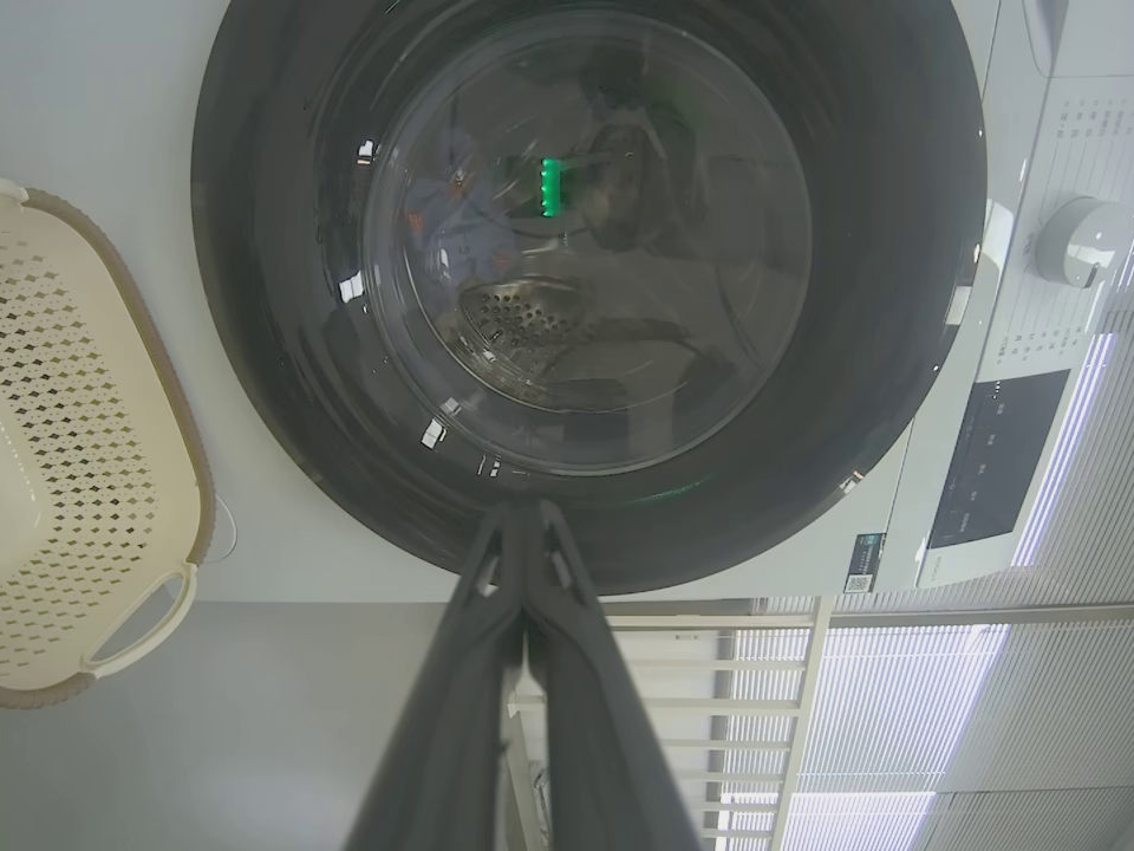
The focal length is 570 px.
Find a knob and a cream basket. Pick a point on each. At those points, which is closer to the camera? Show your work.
Knob: pixel (1083, 240), depth ≈ 33.2 cm
Cream basket: pixel (1, 498), depth ≈ 42.9 cm
Comparison: 33.2 < 42.9
Answer: knob
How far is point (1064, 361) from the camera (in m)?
0.383
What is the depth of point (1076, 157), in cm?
32.1
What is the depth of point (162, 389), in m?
0.436
